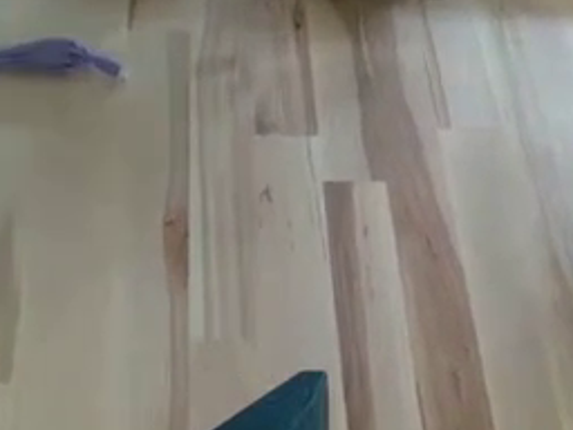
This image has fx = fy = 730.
(1) How far is point x=5, y=339 from where the picture was taken in centimeters? Just the number.
Solution: 43.4
(2) For this image, determine the depth of point x=97, y=173. Measure in centimeters. Just the number.
Solution: 49.8
(3) Quick one: depth of point x=130, y=305 in centimeters? Just the number.
Solution: 44.8
(4) how about point x=52, y=229, is it farther than 100cm from the camera
Return a boolean.
Solution: False
(5) is point x=34, y=124 further away than 100cm from cam
Return a boolean.
Solution: False
